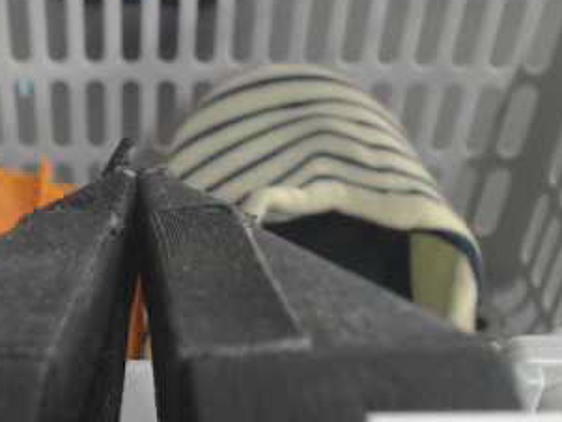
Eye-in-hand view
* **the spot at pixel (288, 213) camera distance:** 38.3cm
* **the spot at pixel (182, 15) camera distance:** 48.8cm
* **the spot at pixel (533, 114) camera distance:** 53.8cm
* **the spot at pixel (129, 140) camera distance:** 51.8cm
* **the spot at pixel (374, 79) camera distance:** 51.6cm
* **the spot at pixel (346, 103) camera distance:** 45.6cm
